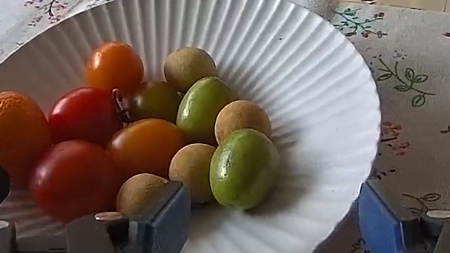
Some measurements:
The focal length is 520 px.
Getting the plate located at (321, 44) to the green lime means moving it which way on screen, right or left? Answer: left
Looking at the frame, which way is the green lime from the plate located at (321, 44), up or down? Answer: down
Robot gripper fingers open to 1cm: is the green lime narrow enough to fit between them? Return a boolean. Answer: False
